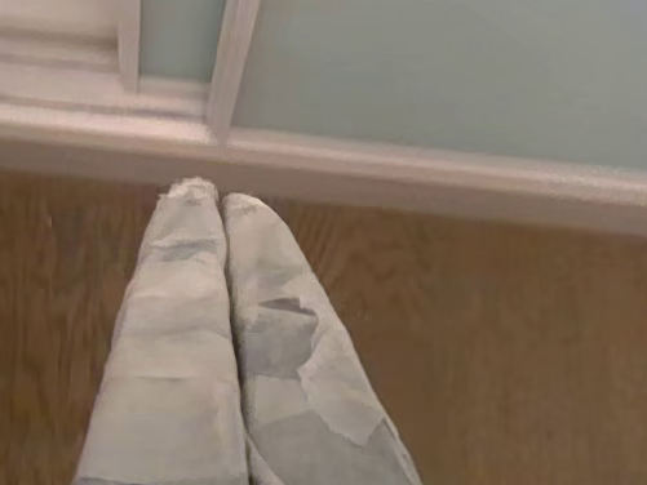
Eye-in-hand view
From the viewpoint of this photo, pixel column 469, row 146 is 736mm away.
Between pixel column 71, row 239 and pixel column 429, row 39, the one that comes first in depth is pixel column 429, row 39.
In the depth comparison of pixel column 53, row 296 and pixel column 601, row 207, the closer one is pixel column 53, row 296.
The camera sees pixel column 101, row 43 at a depth of 732mm.
Measured from the camera, pixel column 537, row 154 is 751mm away.
Between pixel column 53, row 296 and pixel column 601, row 207, the distance is 510mm.
